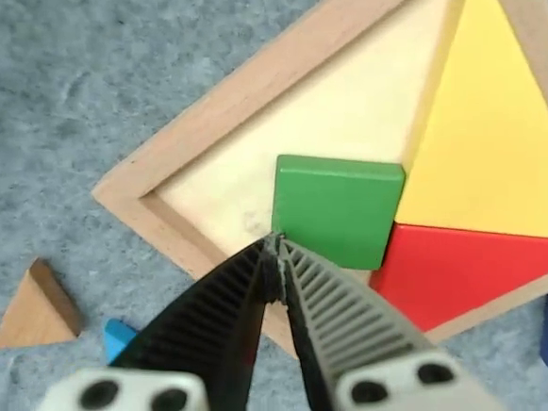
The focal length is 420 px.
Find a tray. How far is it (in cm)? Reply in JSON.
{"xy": [236, 91], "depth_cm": 10.4}
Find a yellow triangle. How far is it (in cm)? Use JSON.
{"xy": [490, 128], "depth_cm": 11.0}
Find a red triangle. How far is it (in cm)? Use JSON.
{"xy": [471, 266], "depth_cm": 13.5}
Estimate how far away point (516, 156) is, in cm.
11.5
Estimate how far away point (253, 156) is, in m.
0.121
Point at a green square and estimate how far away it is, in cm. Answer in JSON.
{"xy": [335, 208], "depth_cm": 12.1}
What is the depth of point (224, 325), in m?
0.093
